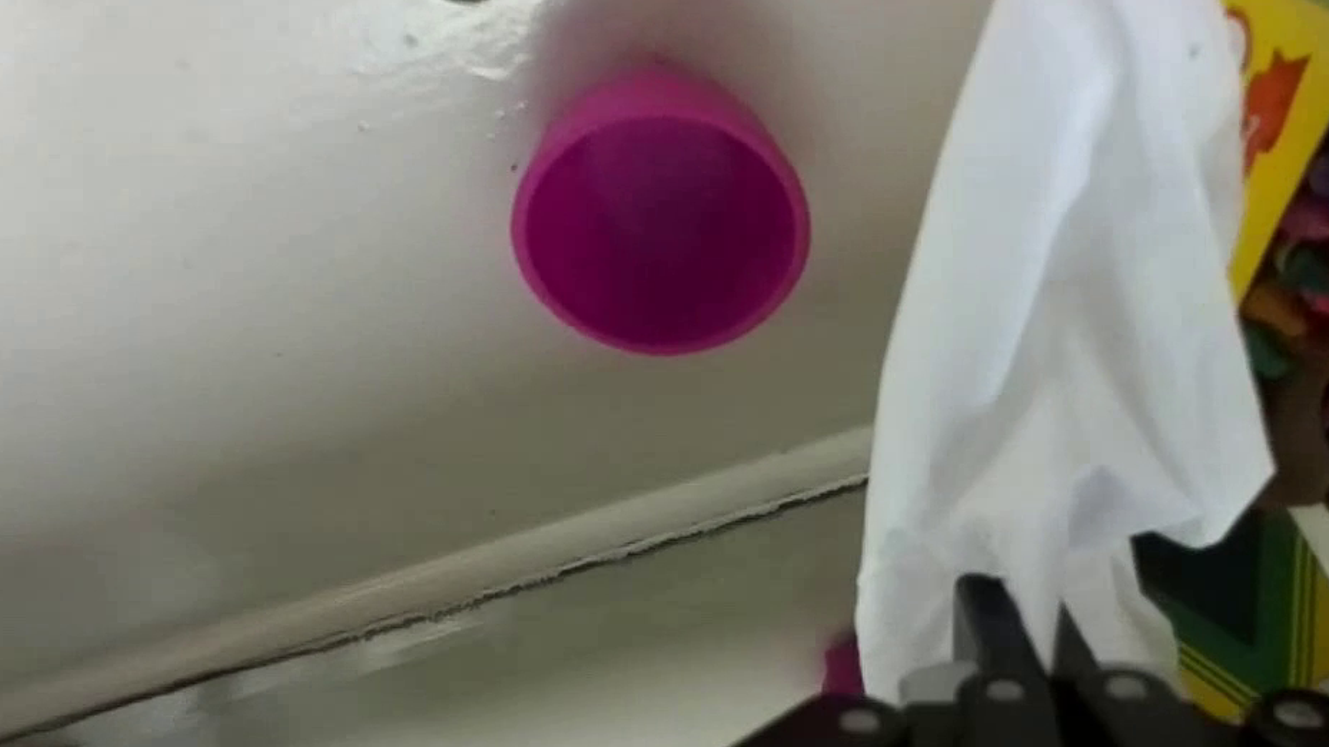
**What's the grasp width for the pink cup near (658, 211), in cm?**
5.9 centimeters

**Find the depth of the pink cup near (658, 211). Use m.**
0.233 meters

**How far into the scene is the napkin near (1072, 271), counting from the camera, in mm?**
147 millimeters

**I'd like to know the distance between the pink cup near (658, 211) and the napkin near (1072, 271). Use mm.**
117 millimeters

